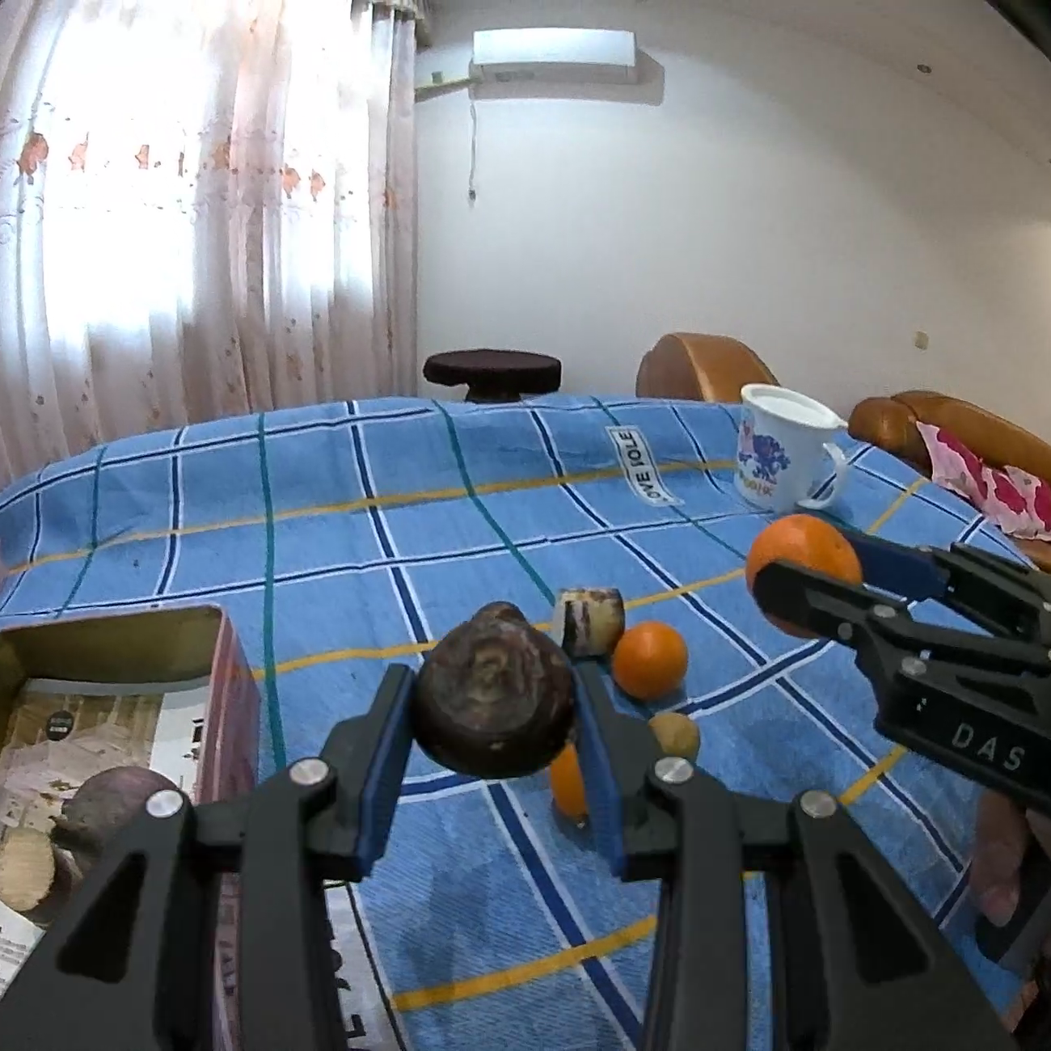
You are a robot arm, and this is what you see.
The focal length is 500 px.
With only the camera's flash as light, would the small yellowish fruit at 674,734 receive less flash light than the dark brown round fruit at 495,702?
Answer:
Yes.
Which way would a fan aimed from the small yellowish fruit at 674,734 at the dark brown round fruit at 495,702 push the air, right or left as seen by the camera?
Answer:
Left.
Imagine arms parked at each side of the frame. Which arm, right or left, would need to stretch less to reach the open tin box at 103,639?
Answer:
Left.
Coming at the small yellowish fruit at 674,734 from the same side as the dark brown round fruit at 495,702: is that the right or left in the camera image?
Answer:
Left.
